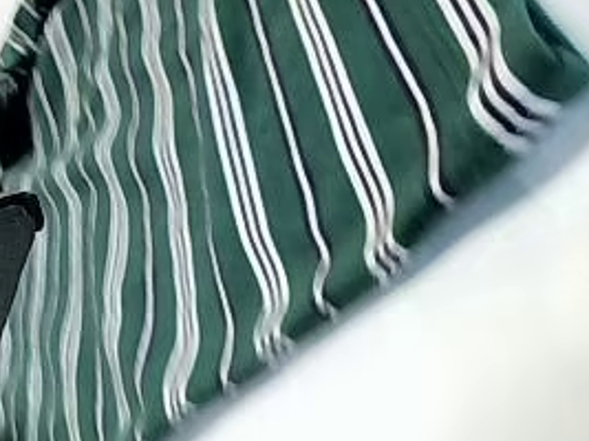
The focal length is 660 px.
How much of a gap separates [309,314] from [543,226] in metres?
0.068

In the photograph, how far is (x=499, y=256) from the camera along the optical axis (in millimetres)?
142

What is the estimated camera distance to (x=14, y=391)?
0.344 m

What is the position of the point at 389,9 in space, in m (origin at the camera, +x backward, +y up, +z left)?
(-0.175, 0.057, -0.026)

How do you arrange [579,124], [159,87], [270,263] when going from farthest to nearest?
[159,87], [270,263], [579,124]

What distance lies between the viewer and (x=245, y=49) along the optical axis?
228mm

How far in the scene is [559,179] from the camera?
0.134 m

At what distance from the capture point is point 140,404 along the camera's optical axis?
24.0cm

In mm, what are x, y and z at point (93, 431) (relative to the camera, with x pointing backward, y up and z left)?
(-266, -81, 78)

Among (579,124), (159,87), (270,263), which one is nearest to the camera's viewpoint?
(579,124)

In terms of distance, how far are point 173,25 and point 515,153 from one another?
0.618 feet

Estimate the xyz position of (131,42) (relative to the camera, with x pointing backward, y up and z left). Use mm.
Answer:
(-319, 87, 79)

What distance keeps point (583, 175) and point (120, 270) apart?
0.199m

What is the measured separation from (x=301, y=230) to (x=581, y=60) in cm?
8.6

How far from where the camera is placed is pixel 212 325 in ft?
0.700

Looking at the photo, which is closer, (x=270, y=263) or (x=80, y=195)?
(x=270, y=263)

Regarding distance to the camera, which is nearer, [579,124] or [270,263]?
[579,124]

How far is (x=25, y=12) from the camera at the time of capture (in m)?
0.428

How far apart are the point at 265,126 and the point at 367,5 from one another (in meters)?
0.050

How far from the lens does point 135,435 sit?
23.9 cm

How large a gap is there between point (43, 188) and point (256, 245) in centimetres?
21.5

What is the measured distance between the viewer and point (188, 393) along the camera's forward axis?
0.710 feet
